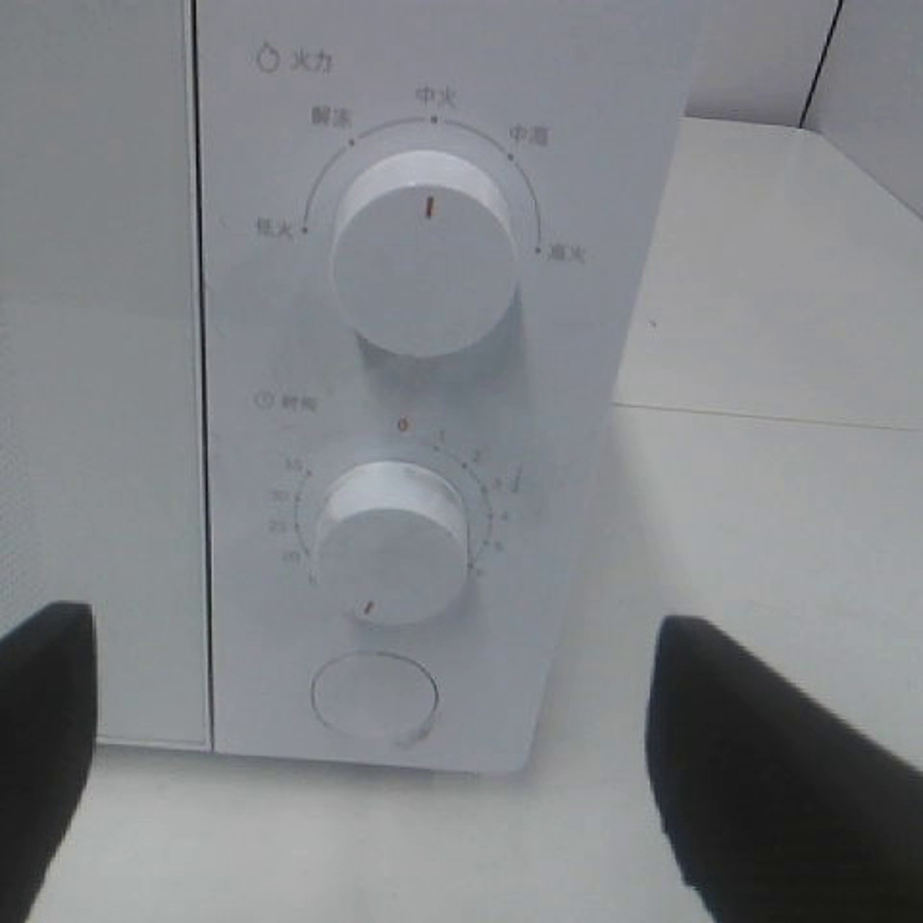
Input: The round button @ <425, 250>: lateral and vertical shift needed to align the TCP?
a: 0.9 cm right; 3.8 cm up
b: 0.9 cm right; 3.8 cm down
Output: a
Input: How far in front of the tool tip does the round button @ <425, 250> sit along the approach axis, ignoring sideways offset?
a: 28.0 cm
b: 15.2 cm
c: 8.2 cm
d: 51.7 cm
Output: c
